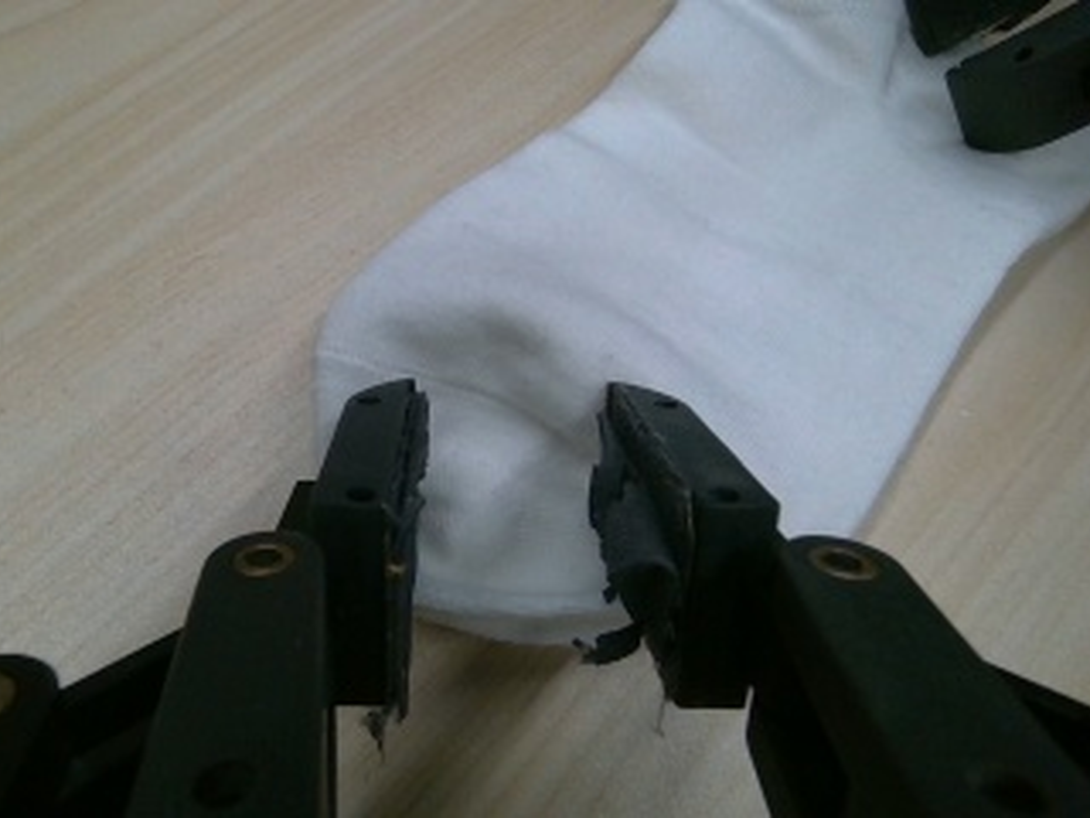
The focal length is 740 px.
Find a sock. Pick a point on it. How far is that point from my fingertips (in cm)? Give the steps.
Where the fingertips would meet: at (512, 458), depth ≈ 11.4 cm
Sock: at (751, 219), depth ≈ 13.3 cm
Ahead = object depth − fingertip depth = 13.3 − 11.4 = 1.9 cm
Right of the fingertips ≈ 4.5 cm
Down from the fingertips ≈ -4.2 cm
Total distance = √(ahead² + right² + down²) = √(1.9² + 4.5² + (-4.2)²) = 6.4 cm
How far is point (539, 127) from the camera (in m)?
0.153
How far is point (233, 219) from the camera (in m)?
0.136
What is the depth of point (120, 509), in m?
0.111
